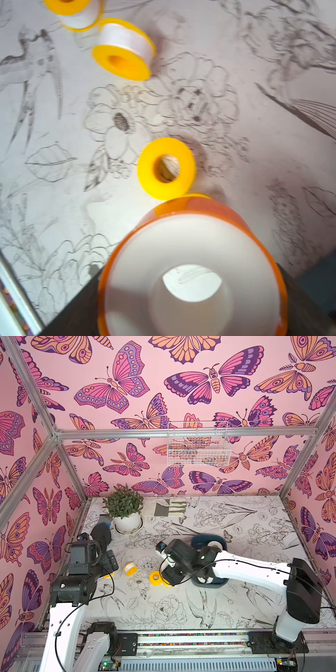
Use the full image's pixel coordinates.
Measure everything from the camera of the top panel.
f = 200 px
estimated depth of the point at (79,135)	24.2 cm
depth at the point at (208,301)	8.3 cm
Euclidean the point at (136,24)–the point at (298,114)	21.4 cm
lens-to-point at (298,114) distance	20.2 cm
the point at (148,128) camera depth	23.0 cm
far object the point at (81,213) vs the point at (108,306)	the point at (81,213)
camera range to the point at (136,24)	24.2 cm
